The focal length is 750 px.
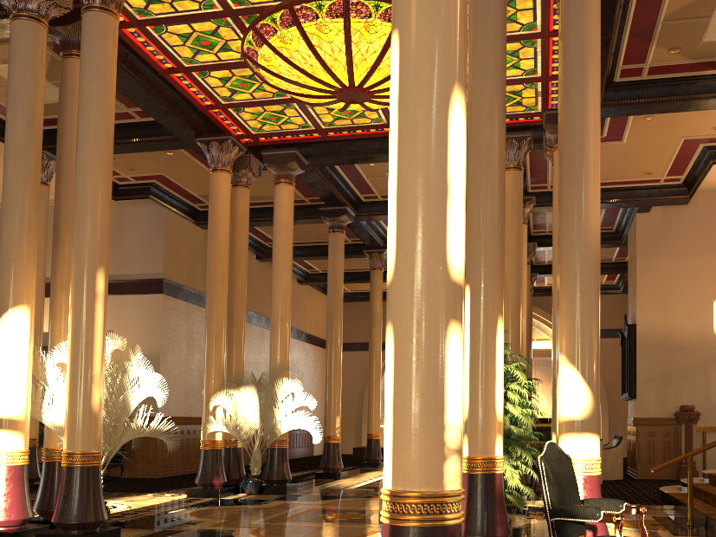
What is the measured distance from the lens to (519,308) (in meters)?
12.1

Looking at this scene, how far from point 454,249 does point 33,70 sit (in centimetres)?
654

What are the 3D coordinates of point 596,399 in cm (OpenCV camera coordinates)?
(205, 111, 624)

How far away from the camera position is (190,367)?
58.3 ft

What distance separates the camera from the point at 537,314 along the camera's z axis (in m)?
27.7

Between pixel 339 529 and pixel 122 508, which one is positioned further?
pixel 122 508

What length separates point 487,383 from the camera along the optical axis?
643cm

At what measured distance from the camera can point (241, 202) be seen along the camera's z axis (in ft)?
44.7

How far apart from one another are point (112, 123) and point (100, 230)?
1140 mm

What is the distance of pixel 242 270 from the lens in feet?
44.0

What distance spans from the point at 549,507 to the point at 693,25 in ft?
24.7

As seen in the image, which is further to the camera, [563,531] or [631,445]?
[631,445]

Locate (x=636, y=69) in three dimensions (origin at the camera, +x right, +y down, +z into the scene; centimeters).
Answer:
(391, -278, 1100)

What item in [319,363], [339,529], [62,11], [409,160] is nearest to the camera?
[409,160]

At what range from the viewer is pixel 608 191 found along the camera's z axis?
16186mm

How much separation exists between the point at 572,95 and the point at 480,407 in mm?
2823

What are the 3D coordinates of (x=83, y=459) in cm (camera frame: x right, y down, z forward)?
(-264, 185, 725)

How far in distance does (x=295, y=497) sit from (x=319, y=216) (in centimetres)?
766

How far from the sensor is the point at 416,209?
10.9 ft

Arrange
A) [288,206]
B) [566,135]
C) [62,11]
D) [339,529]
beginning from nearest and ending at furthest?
[566,135] → [339,529] → [62,11] → [288,206]

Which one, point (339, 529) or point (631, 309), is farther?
point (631, 309)

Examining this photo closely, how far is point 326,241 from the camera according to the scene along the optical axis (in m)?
21.2

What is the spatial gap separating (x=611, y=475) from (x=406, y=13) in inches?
542
